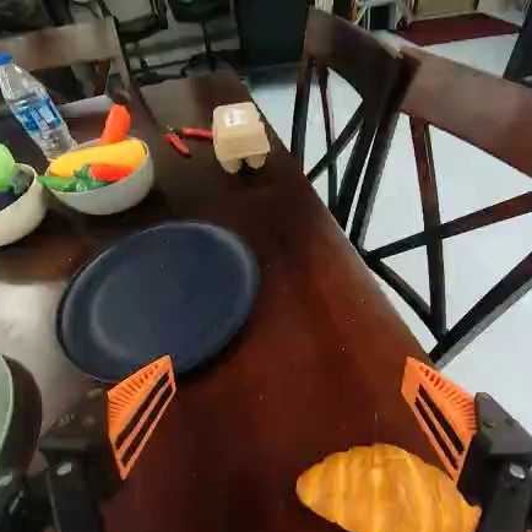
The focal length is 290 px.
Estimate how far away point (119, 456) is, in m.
0.12
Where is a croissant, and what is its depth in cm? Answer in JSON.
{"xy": [385, 497], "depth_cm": 21.0}
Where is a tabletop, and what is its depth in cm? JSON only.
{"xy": [302, 367], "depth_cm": 31.6}
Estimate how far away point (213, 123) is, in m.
0.53
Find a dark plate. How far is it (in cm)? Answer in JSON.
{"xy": [156, 298], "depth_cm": 37.6}
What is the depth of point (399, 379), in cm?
30.2
